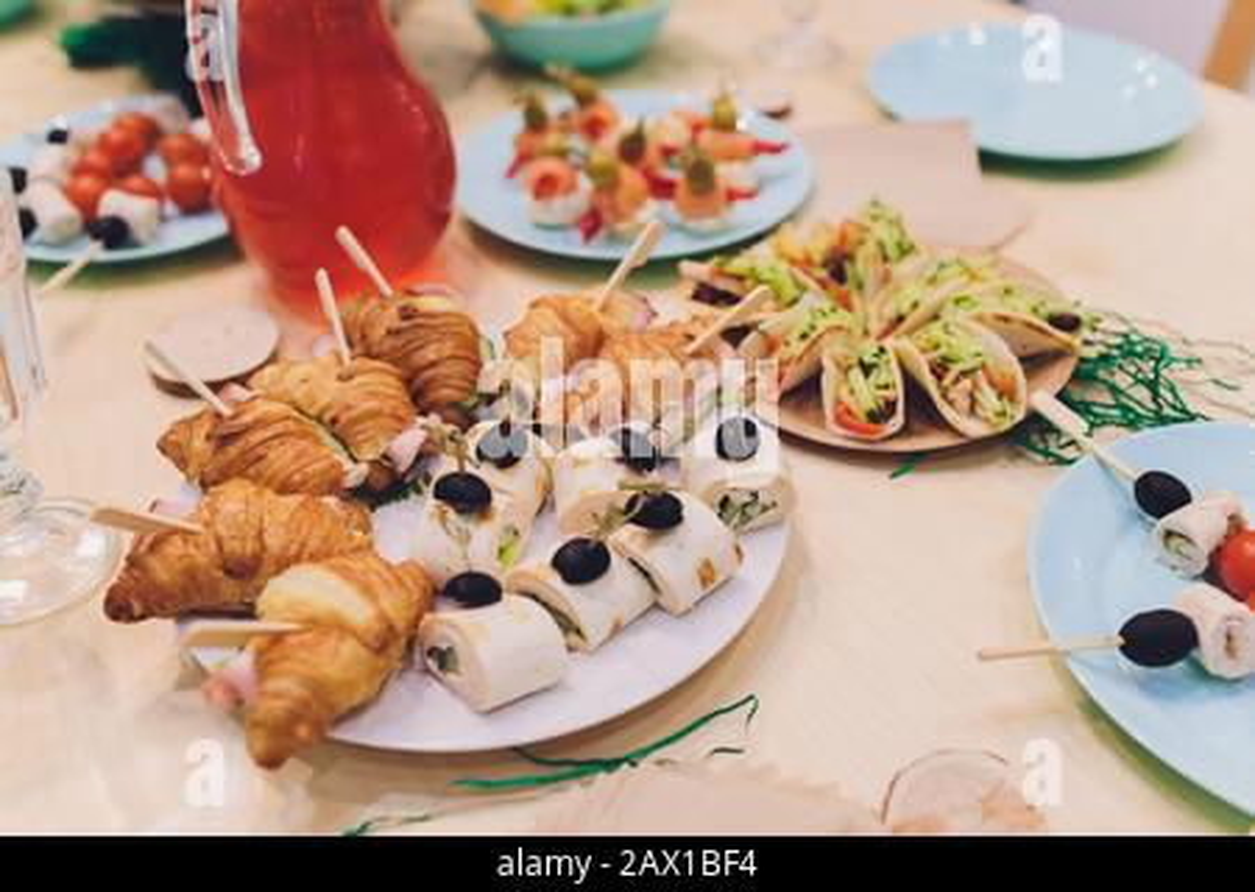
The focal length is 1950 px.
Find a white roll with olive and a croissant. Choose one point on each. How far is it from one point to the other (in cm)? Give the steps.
White roll with olive: pixel (584, 592), depth: about 80.1 cm
Croissant: pixel (232, 553), depth: about 80.8 cm
Gap in the image plane: about 14.6 cm
Depth gap = 80.8 - 80.1 = 0.7 cm
Distance = sqrt(gap in the image plane^2 + depth gap^2) = sqrt(14.6^2 + 0.7^2) = 14.6 cm
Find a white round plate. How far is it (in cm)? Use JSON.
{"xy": [584, 684], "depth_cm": 79.2}
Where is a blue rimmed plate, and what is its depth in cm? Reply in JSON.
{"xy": [520, 229], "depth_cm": 115.4}
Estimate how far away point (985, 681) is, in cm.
82.7
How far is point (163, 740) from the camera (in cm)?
81.2
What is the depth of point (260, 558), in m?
0.811
